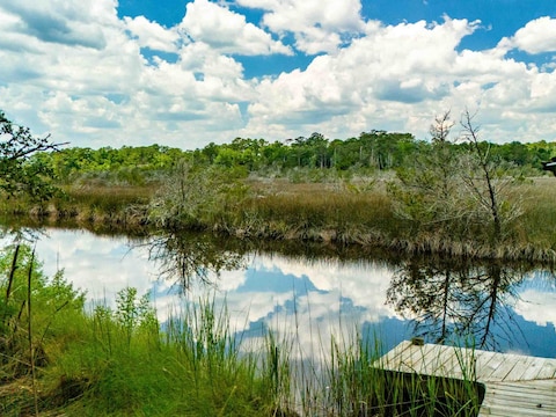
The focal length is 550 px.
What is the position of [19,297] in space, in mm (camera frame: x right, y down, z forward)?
(-3196, 1094, 6631)

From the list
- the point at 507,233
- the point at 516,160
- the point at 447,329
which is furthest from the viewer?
the point at 516,160

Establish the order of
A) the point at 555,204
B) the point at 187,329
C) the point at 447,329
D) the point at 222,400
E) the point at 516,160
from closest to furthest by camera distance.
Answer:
1. the point at 222,400
2. the point at 187,329
3. the point at 447,329
4. the point at 555,204
5. the point at 516,160

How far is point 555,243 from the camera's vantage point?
46.1 feet

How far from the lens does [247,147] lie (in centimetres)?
7582

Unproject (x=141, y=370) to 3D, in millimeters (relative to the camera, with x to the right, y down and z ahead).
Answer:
(-1240, 1472, 4947)

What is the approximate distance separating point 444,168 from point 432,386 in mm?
11274

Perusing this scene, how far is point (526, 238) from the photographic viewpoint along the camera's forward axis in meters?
14.4

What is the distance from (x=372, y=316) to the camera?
948 centimetres

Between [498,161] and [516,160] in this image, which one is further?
[516,160]

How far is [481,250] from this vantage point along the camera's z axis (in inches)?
573

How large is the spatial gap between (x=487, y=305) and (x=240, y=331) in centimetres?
530

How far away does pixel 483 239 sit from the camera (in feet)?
48.2

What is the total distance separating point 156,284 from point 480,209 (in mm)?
8750

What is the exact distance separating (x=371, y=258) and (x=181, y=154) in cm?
1054

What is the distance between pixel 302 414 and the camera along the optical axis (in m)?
4.91

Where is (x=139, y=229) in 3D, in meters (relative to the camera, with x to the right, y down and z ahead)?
(-5.30, 0.82, 20.79)

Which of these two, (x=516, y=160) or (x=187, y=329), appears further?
(x=516, y=160)

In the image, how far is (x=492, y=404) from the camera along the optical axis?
440 centimetres

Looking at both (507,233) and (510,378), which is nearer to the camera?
(510,378)

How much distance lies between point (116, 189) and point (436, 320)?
77.3 feet

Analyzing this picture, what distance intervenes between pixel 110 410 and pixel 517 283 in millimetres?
10086

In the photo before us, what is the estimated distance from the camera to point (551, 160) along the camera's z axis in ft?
8.13
